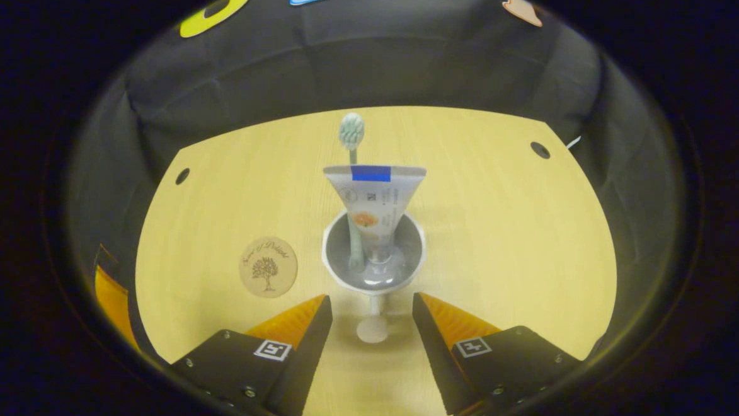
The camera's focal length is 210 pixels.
[request] The wooden desktop at (x=504, y=231) is how far from the camera?
[reply] 231 mm
[request] i need the depth for the toothpaste tube at (x=373, y=199)
[reply] 97 mm
[request] Along the viewing direction, how far away is the pale green toothbrush at (x=351, y=133)?
[reply] 100 mm
[request] Say the depth of the point at (x=343, y=329).
[reply] 184 mm
[request] The point at (x=455, y=159) — depth?
[reply] 296 mm
[request] How far into the scene is the point at (x=401, y=70), counting from the camera?
[reply] 358 mm
[request] In this picture, how far from the camera is the round brown coaster at (x=268, y=266)?
[reply] 219 mm
